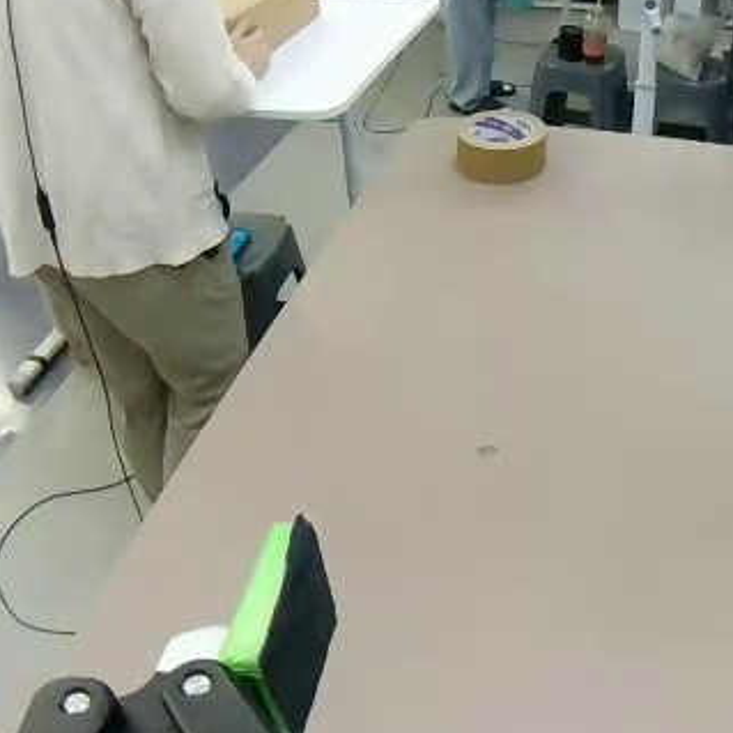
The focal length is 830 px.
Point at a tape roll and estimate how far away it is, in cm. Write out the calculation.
Position in the image: (504, 143)
Edges: (458, 147), (545, 147)
Size in pixels = 545 − 458 = 87 px
True size ≈ 10.4 cm
Distance = focal length × true size ÷ size in pixels = 830 × 10.4 ÷ 87 = 99.2 cm
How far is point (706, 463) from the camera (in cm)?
63.8
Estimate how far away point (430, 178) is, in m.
1.012
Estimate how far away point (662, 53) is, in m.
2.606
